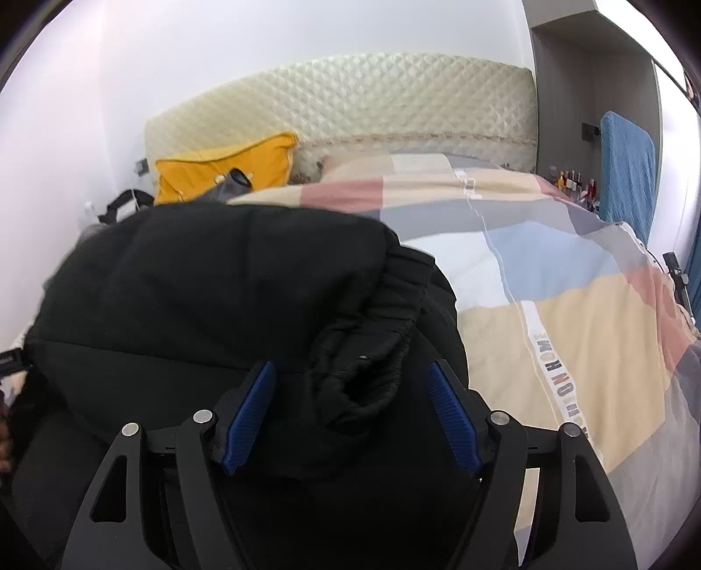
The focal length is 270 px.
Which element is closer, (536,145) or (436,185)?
(436,185)

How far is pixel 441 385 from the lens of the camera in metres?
0.092

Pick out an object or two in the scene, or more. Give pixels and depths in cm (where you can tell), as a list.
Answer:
- blue towel [626,171]
- bunched cuff [372,342]
- jacket [210,298]: 11.6 cm

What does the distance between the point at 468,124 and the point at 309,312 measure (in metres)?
0.997

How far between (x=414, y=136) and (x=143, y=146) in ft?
4.292

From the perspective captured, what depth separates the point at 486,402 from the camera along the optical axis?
0.184 meters

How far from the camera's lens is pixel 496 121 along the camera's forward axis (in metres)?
0.734

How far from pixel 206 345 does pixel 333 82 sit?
3.215ft

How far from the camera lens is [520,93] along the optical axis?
0.649 m

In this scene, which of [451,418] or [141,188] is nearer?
[451,418]

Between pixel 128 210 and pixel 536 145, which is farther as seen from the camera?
pixel 128 210

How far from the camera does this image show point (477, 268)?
322 millimetres

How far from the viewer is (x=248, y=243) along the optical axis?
0.409 ft

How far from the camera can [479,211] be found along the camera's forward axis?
1.452 ft

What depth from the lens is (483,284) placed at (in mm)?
301

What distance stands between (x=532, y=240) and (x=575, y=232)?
5.52 inches

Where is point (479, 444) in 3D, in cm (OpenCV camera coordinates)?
(3.7, 4.2, 6.1)

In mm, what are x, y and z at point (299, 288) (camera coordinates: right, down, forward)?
(-21, -2, 115)
